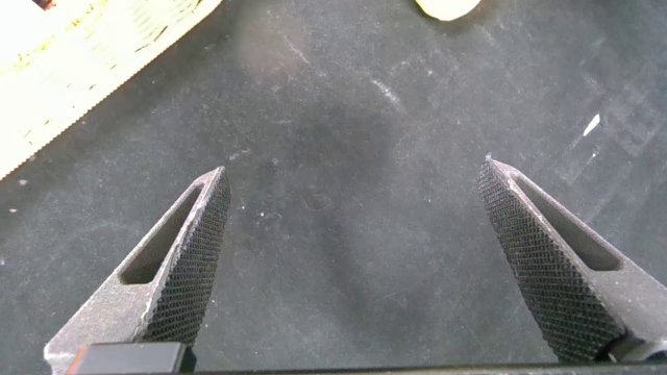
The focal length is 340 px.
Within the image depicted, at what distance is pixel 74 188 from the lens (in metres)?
0.198

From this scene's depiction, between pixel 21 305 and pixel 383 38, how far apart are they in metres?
0.281

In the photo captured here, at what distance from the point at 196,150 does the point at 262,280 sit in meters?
0.091

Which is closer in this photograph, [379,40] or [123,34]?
[123,34]

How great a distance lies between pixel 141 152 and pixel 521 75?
0.277 metres

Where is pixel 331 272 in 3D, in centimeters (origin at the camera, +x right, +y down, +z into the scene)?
(0.3, 5.3, 20.9)

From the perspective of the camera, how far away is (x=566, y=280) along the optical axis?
0.241 feet

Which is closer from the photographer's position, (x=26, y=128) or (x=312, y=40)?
(x=26, y=128)

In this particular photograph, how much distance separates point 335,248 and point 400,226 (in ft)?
0.151

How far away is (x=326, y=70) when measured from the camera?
0.235 meters

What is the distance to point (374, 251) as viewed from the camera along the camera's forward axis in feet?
0.707

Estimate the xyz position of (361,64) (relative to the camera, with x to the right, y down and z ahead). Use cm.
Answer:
(2.5, -8.7, 24.0)

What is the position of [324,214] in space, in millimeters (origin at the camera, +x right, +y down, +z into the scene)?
(-1, 18, 215)

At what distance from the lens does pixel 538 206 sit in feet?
0.302

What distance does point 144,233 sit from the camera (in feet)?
0.647

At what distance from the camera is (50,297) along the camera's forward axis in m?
0.186

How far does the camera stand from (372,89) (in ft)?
0.778

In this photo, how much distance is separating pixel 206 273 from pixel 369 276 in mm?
129

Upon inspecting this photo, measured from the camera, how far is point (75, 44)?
0.176 metres

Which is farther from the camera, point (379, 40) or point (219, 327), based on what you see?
point (379, 40)

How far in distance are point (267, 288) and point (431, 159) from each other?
13.8 cm
